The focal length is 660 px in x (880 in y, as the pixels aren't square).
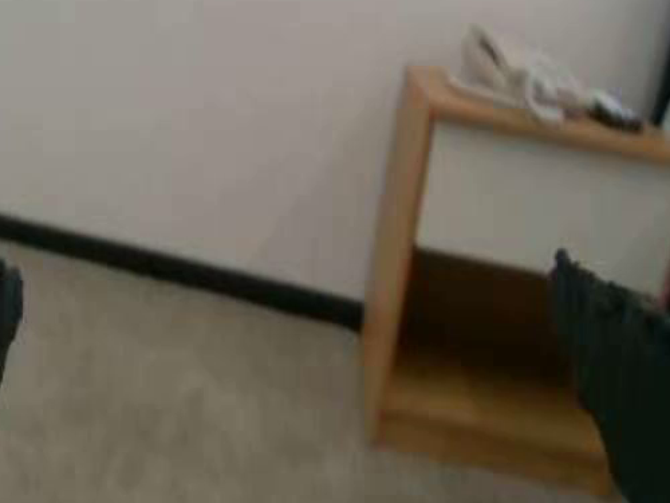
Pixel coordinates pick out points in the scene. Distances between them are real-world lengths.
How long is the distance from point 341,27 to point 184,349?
536mm

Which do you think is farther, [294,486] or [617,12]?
[617,12]

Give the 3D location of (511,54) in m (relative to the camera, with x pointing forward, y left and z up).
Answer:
(1.063, -0.267, 0.227)

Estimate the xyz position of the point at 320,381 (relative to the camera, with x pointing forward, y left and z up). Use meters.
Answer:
(1.210, 0.028, -0.180)

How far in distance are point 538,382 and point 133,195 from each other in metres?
0.836

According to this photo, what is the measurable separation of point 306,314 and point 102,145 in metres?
0.503

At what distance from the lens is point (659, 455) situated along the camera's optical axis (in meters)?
0.105

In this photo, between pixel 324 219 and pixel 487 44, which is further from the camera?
pixel 324 219

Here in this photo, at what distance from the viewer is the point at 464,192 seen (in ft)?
3.176

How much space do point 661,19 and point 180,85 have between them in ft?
2.838

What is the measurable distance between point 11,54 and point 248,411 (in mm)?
747

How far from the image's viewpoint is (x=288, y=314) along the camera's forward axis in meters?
1.384

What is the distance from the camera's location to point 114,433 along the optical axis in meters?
0.960

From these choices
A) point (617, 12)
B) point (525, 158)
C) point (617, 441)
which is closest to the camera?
point (617, 441)

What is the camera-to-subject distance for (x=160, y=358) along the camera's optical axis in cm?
114.2

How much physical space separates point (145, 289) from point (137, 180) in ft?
0.563

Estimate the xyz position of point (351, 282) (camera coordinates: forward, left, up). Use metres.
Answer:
(1.372, -0.032, -0.048)

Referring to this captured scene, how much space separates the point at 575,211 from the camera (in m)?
0.981

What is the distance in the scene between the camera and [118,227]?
135.3cm

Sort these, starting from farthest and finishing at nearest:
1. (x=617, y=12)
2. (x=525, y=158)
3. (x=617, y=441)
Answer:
1. (x=617, y=12)
2. (x=525, y=158)
3. (x=617, y=441)

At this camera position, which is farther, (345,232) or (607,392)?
(345,232)

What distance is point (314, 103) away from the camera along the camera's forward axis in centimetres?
127.6

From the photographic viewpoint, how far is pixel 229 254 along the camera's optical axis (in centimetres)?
136.2
